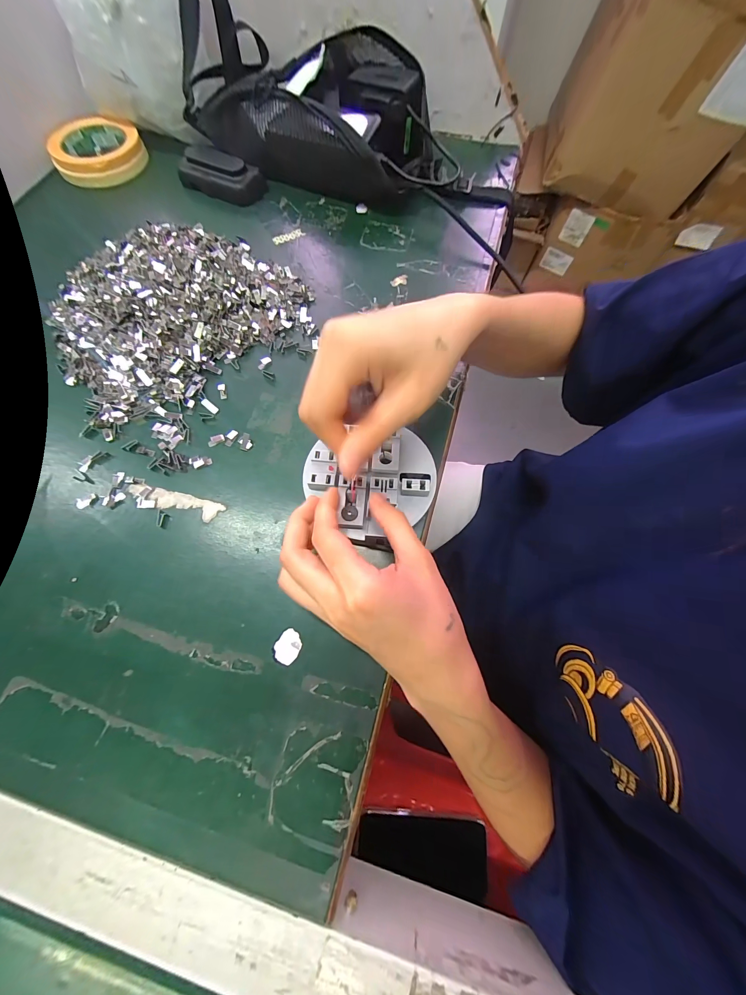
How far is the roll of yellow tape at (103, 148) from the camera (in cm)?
42.2
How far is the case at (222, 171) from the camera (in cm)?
38.8
